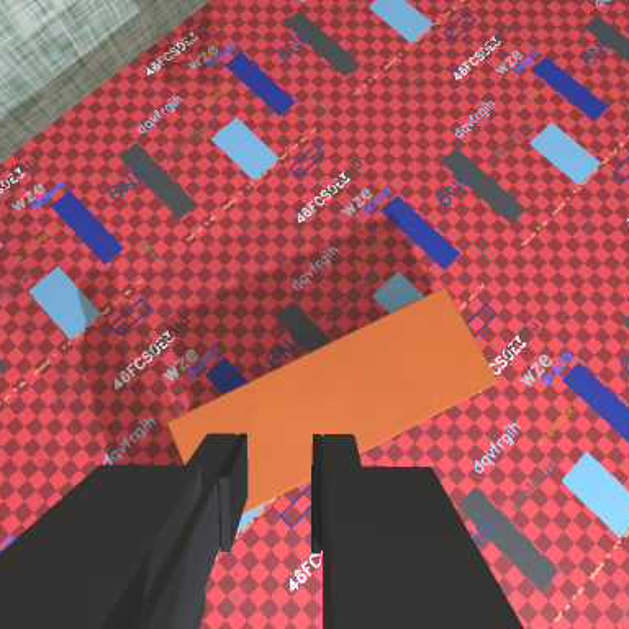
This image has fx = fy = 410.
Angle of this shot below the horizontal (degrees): 79
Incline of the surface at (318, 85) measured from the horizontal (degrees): 0
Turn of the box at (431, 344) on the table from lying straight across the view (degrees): 26
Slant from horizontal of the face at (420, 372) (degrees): 0
